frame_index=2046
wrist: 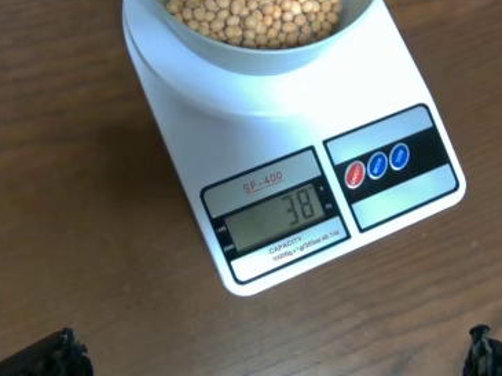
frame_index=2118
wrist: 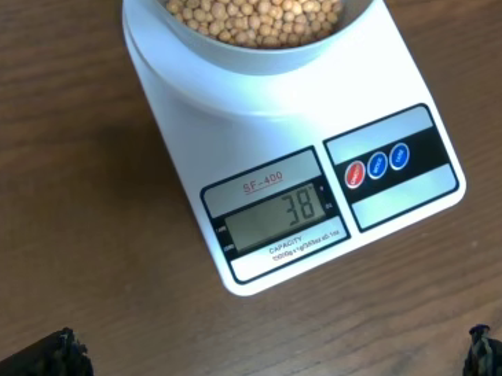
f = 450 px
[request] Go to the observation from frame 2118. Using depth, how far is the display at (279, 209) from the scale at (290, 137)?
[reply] The distance from the display at (279, 209) to the scale at (290, 137) is 4.0 cm.
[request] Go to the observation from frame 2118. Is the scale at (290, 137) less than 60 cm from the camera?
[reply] Yes
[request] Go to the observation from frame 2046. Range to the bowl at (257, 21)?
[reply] The depth of the bowl at (257, 21) is 22.7 cm.
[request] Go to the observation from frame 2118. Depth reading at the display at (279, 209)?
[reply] The estimated depth of the display at (279, 209) from the camera is 24.0 cm.
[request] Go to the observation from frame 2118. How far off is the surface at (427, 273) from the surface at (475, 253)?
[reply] The estimated distance from the surface at (427, 273) to the surface at (475, 253) is 3.4 cm.
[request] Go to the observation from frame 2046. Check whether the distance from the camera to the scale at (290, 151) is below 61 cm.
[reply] Yes
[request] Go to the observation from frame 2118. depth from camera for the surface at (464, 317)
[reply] The image puts the surface at (464, 317) at a depth of 24.9 cm.
